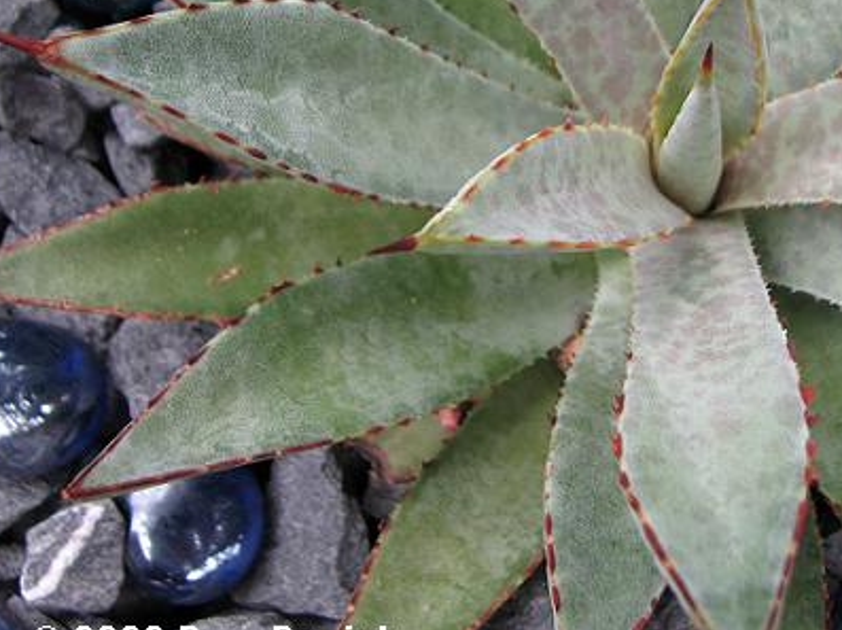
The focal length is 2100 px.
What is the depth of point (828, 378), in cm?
20.3
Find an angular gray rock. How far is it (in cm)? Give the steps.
Pixel: (308, 541)
Opposite edges: (297, 614), (319, 452)
Apparent size = sqrt((319 - 297)^2 + (614 - 452)^2) = 163 px
Physical size ≈ 1.8 cm
Distance = focal length * physical size / apparent size = 2100 * 1.8 / 163 = 23.2 cm
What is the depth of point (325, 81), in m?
0.193
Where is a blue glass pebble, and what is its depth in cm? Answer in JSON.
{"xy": [22, 397], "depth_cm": 22.4}
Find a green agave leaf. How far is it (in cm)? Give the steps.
Pixel: (312, 94)
Opposite edges: (45, 43), (558, 119)
Apparent size = sqrt((558 - 45)^2 + (119 - 43)^2) = 519 px
Physical size ≈ 4.7 cm
Distance = focal length * physical size / apparent size = 2100 * 4.7 / 519 = 19.0 cm
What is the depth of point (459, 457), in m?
0.208
